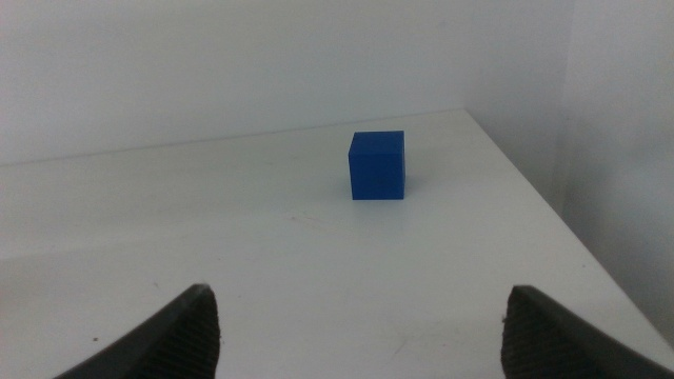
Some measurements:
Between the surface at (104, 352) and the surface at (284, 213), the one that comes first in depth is the surface at (104, 352).
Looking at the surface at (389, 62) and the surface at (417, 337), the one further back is the surface at (389, 62).
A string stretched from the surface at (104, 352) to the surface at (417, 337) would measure 25 cm.
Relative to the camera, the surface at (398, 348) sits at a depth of 30 cm.
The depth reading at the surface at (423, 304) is 33 cm.
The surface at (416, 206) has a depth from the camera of 44 cm.
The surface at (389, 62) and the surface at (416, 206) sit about 24 cm from each other.
